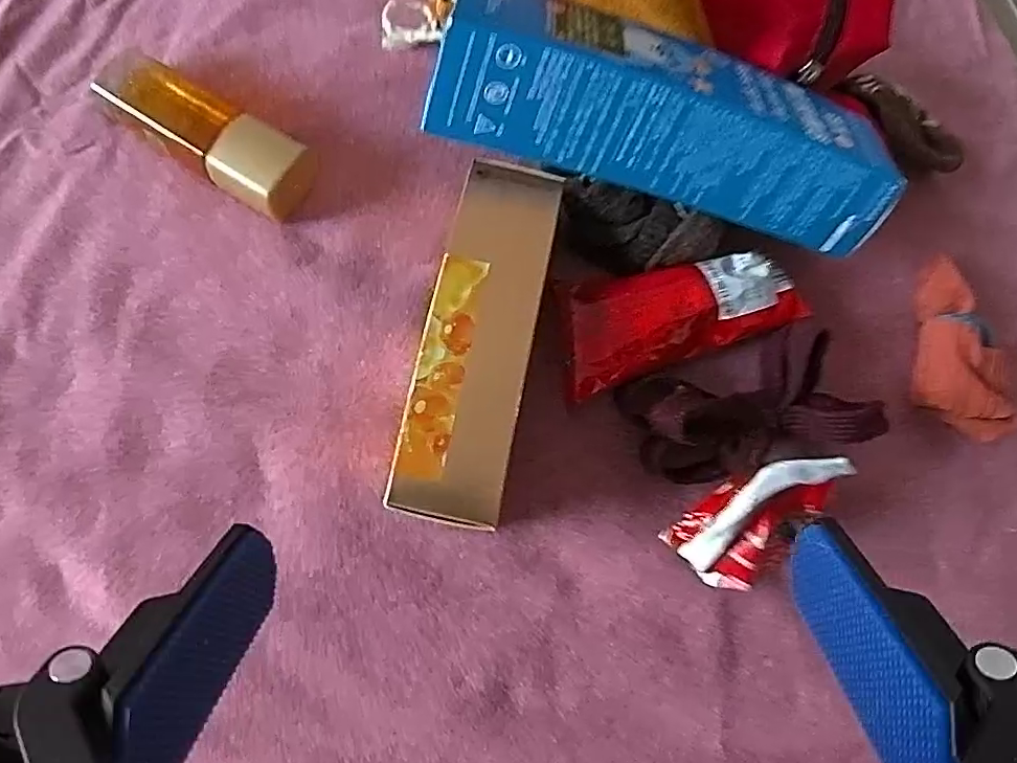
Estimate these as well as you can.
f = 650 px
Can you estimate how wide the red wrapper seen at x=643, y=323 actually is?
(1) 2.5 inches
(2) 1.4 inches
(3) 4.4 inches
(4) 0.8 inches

(2)

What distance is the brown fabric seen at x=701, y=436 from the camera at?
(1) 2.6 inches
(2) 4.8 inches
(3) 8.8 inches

(3)

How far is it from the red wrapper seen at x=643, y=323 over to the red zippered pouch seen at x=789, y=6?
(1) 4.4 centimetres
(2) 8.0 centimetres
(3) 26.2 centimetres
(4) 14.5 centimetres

(4)

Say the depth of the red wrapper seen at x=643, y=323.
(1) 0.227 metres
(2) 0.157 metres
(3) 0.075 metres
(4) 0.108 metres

(1)

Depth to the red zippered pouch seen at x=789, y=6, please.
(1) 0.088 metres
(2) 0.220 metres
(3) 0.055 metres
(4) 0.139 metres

(2)

